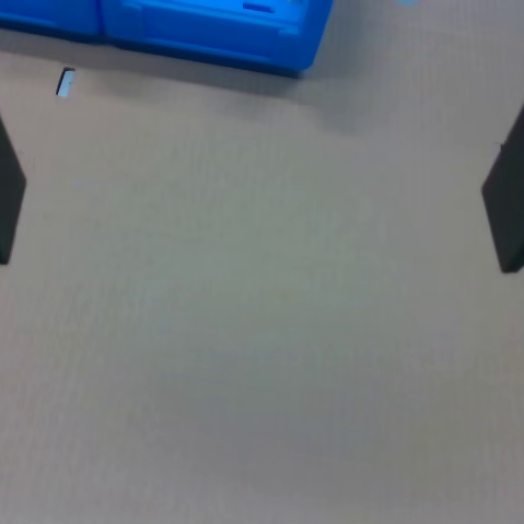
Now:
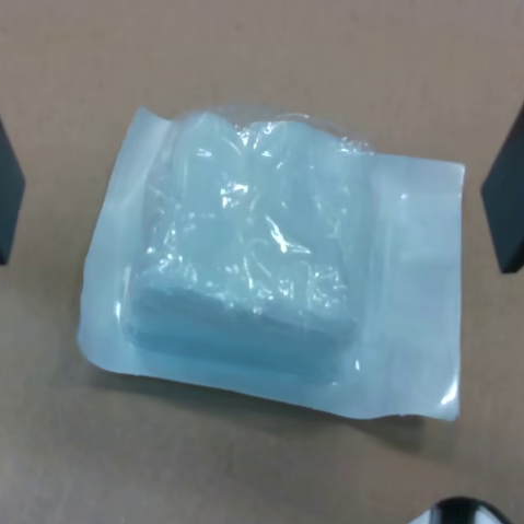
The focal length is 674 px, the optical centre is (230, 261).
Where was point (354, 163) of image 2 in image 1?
out of view
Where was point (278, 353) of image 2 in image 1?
out of view
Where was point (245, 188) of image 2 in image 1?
out of view
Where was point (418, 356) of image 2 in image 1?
out of view
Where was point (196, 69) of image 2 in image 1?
[67, 498]
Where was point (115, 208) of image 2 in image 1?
out of view
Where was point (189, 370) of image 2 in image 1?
out of view
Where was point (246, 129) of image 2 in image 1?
out of view
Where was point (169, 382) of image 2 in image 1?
out of view
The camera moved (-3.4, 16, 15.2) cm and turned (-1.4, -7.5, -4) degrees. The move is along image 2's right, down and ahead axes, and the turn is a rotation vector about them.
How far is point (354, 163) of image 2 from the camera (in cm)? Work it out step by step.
Match in image 1: out of view, so can't triangulate
Depth ≈ 15.2 cm
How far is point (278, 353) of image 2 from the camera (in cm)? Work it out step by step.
Match in image 1: out of view, so can't triangulate
Depth ≈ 14.1 cm
